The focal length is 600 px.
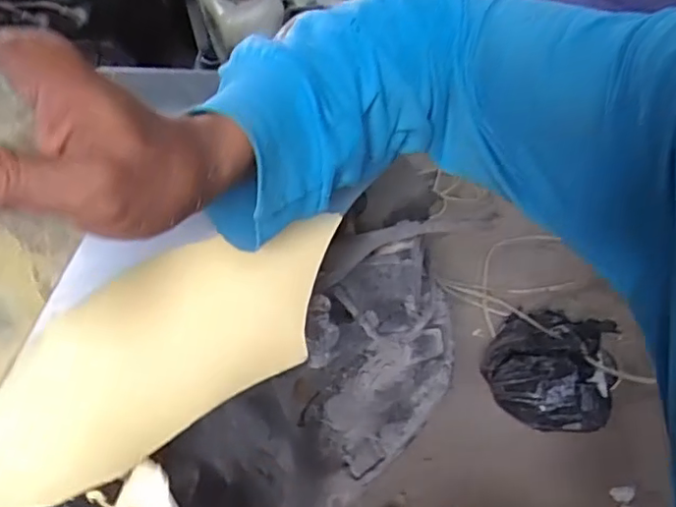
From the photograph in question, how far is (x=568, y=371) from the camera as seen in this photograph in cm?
101.9

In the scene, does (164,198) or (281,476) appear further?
(281,476)

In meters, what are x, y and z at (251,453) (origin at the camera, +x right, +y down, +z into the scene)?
(-0.082, 0.189, 0.568)

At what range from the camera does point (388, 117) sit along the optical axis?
0.365 m

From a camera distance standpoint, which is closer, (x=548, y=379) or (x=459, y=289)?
(x=548, y=379)

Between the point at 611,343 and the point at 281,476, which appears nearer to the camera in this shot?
the point at 281,476

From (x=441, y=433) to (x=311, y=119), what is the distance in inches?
31.81

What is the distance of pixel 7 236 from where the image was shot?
8.77 inches

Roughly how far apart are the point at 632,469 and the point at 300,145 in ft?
2.974

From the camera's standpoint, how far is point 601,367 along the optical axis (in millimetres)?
1077

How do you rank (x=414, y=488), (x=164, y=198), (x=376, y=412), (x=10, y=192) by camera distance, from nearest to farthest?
1. (x=10, y=192)
2. (x=164, y=198)
3. (x=376, y=412)
4. (x=414, y=488)

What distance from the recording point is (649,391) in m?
1.040

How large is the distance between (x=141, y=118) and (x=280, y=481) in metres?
0.449

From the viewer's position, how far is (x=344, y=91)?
0.336 meters

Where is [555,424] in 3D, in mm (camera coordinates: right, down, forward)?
(364, 286, 1004)

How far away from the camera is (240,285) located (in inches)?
14.73

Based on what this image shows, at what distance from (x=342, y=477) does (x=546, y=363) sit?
458 mm

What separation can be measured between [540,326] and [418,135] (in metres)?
0.839

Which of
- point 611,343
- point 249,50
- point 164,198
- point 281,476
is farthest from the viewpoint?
point 611,343

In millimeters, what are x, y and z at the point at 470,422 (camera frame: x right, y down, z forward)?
(226, 288, 1028)

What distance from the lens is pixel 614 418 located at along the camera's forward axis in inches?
39.85

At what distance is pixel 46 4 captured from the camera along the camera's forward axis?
713 millimetres

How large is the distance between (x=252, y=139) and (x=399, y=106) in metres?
0.116
